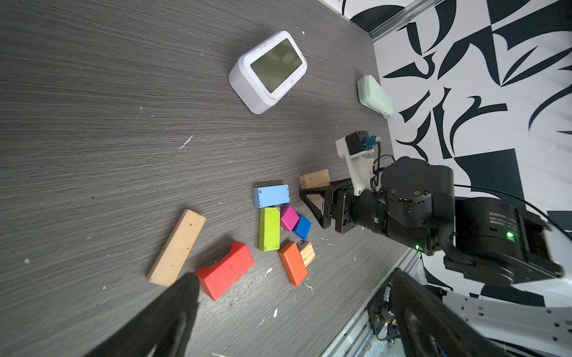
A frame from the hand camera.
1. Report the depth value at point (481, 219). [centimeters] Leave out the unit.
21.3
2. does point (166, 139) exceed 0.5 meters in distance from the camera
No
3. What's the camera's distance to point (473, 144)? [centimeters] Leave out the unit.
61.3
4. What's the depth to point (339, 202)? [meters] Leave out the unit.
0.300
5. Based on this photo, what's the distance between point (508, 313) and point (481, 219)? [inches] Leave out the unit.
10.5
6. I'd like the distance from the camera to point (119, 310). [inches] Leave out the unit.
7.6
